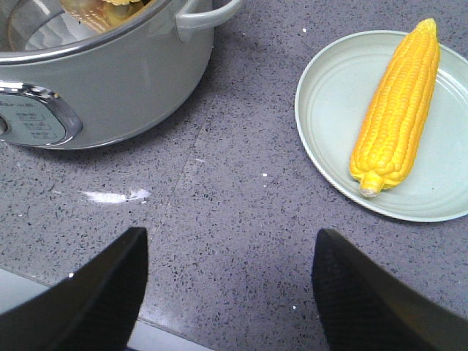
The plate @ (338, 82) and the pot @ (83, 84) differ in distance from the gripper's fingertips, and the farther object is the plate.
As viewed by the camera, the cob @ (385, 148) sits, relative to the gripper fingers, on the right.
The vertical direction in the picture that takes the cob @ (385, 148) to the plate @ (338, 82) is up.
